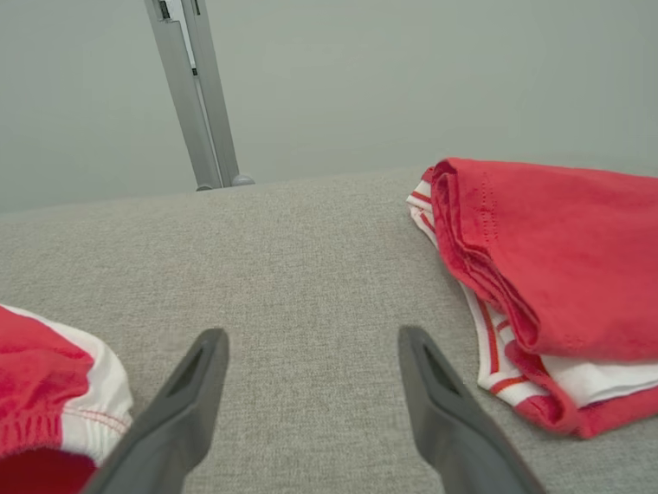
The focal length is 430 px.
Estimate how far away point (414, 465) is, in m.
0.156
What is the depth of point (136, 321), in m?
0.229
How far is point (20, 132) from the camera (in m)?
0.637
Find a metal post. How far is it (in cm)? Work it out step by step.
Location: (194, 91)
Edge pixels: (172, 97), (221, 84)
Apparent size = √((221 - 172)² + (97 - 84)²) = 51 px
Physical size ≈ 7.5 cm
Distance from the camera = focal length · physical size / apparent size = 430 · 7.5 / 51 = 63.2 cm
